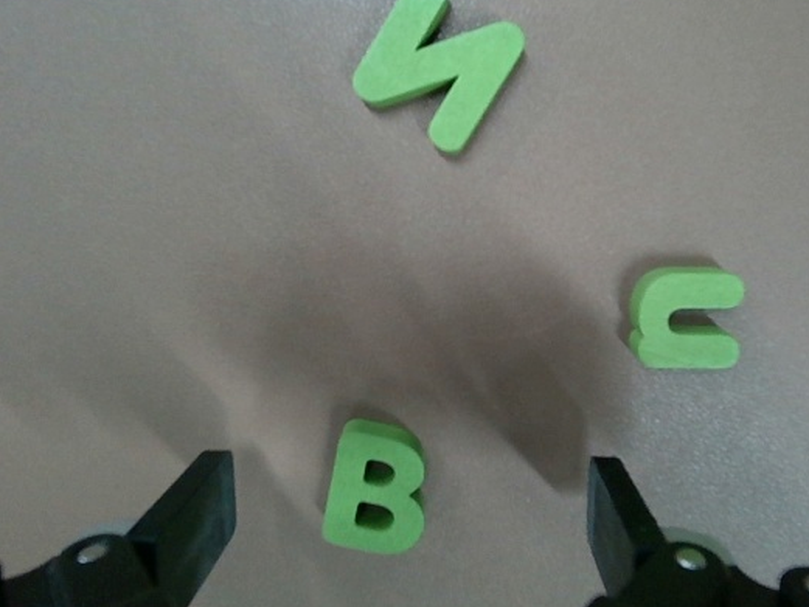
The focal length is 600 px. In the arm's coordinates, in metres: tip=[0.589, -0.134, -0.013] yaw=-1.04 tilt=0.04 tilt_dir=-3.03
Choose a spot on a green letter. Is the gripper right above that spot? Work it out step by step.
Green letter: pixel (374, 514)
Where the gripper would land: (412, 484)
Error right in the image: about -0.009 m
Error up in the image: about -0.004 m
Image right, in the arm's axes = (cos(yaw), sin(yaw)) = (cos(-1.04), sin(-1.04)) = (0.506, -0.862)
Image up, in the arm's axes = (-sin(yaw), cos(yaw)) = (0.862, 0.506)
Move = error right * image right + error up * image up = -0.009 * (0.506, -0.862) + (-0.004) * (0.862, 0.506) = (-0.008, 0.006) m
New position = tip + move = (0.589, -0.134) + (-0.008, 0.006) = (0.581, -0.128) m
Length of the move = sqrt((-0.008)^2 + 0.006^2) = 0.010 m
Lined up (within 0.02 m)? 0.010 < 0.02, so yes
